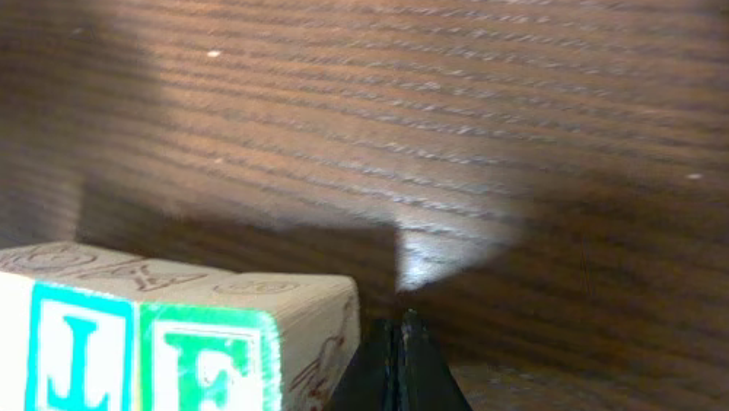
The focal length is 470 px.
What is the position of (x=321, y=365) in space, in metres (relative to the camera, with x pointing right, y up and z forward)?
(-0.008, -0.029, 0.089)

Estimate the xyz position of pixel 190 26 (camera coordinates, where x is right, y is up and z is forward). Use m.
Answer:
(-0.044, 0.045, 0.119)

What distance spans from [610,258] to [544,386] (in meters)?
0.027

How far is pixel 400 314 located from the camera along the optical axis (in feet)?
0.326

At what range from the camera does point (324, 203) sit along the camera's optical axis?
106 mm

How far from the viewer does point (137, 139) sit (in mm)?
128

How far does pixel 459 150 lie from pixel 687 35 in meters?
0.044

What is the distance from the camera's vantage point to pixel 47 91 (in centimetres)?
14.1

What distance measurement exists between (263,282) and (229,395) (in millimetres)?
26

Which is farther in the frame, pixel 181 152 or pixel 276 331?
pixel 181 152

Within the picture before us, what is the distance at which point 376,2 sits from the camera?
0.099 metres

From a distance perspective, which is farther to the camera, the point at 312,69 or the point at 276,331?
the point at 312,69

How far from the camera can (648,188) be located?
3.14 inches

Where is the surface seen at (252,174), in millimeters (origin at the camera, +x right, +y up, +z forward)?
(-26, 7, 113)

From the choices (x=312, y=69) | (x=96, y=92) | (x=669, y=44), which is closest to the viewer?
(x=669, y=44)

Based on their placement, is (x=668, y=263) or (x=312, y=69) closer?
(x=668, y=263)

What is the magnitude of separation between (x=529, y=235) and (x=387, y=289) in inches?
1.24

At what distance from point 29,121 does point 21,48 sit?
0.023 meters

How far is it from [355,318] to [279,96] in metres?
0.053

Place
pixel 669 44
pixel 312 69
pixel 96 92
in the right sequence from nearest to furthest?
pixel 669 44
pixel 312 69
pixel 96 92

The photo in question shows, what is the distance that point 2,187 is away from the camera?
15.1cm

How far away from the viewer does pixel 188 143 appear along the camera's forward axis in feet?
0.395

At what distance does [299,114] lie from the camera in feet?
0.352
